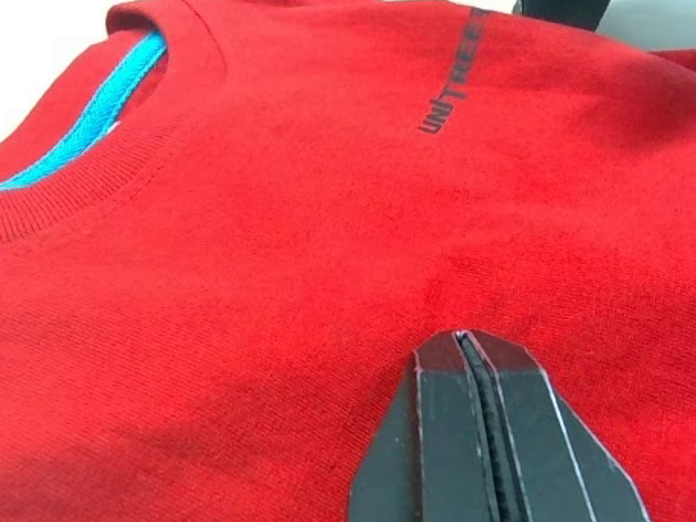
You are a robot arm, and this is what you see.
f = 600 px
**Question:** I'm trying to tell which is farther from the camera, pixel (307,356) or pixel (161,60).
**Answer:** pixel (161,60)

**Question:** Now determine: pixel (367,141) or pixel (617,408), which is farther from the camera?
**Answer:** pixel (367,141)

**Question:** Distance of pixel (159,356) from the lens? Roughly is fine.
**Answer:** 97 millimetres

